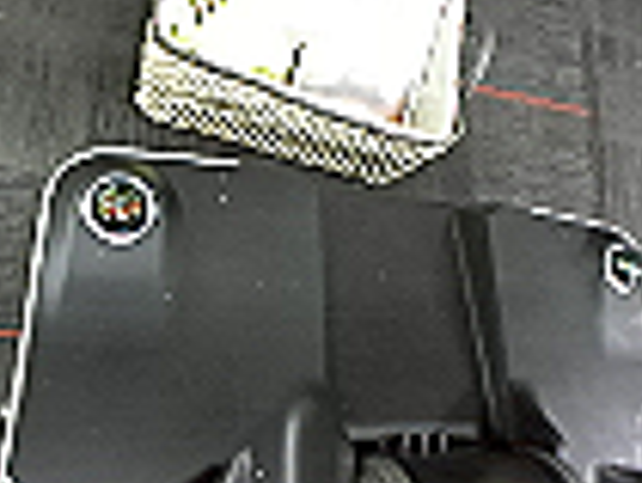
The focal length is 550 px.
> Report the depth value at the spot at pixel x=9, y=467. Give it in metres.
0.355 m
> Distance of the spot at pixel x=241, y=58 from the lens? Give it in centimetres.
62.4 cm
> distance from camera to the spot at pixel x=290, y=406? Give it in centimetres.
43.5 cm
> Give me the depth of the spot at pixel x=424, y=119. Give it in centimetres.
74.9 cm
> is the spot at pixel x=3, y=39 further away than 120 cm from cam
no
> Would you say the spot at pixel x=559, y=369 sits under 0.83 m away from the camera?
yes
